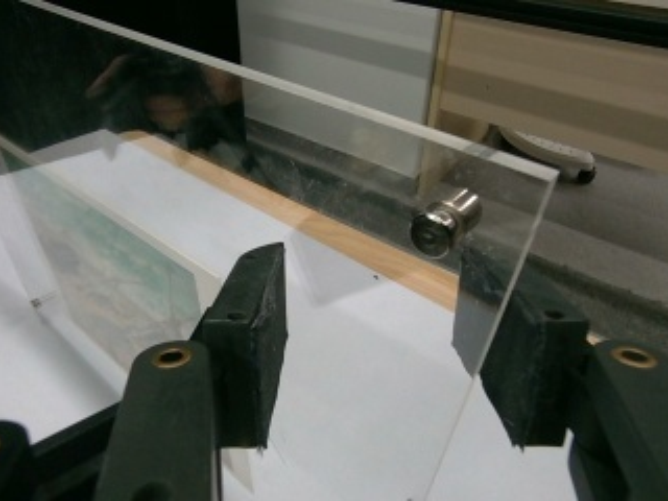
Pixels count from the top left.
**Please compute the straight-line distance between the spot at pixel <623, 97> and the spot at pixel <165, 67>. In inches, please.**
48.4

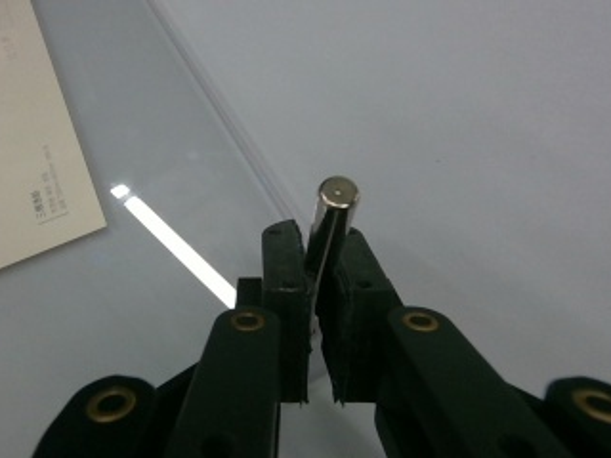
**Please compute the straight-line distance between the spot at pixel <140, 157> and the spot at pixel <407, 83>. In inches, please.**
4.2

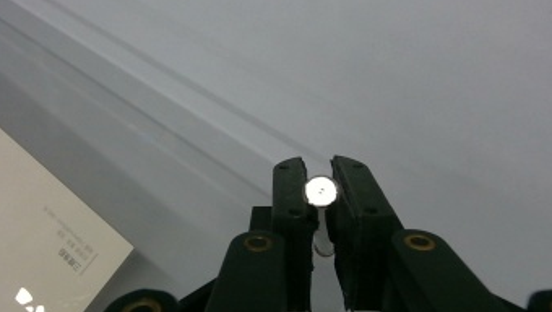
**Please compute the straight-line distance between the spot at pixel <2, 179> and the spot at pixel <502, 125>. In inches, please.**
9.3

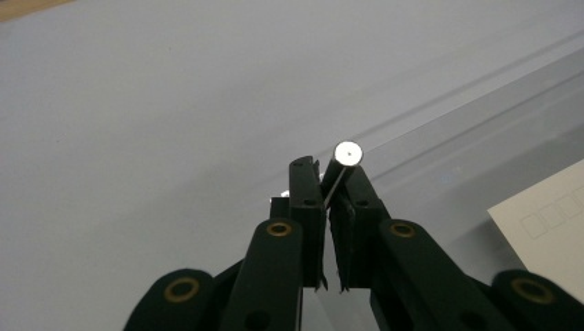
**Please compute the straight-line distance between the spot at pixel <72, 193> and the spot at pixel <349, 28>. In inches, please.**
8.1

